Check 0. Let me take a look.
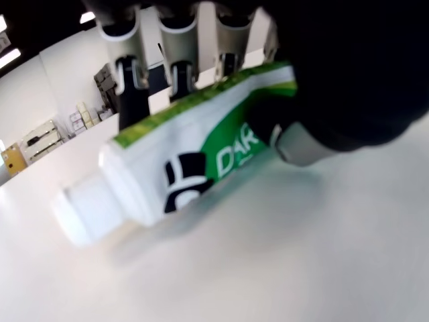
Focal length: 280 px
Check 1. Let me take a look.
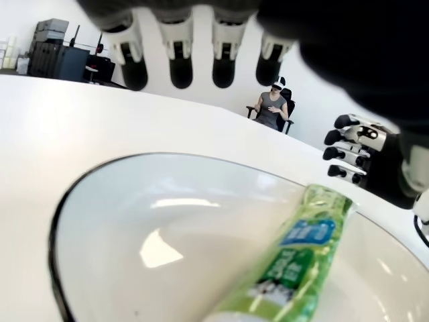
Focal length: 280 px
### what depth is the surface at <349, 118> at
about 0.24m

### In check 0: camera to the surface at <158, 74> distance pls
about 3.73m

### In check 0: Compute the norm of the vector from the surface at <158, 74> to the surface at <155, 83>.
about 0.14m

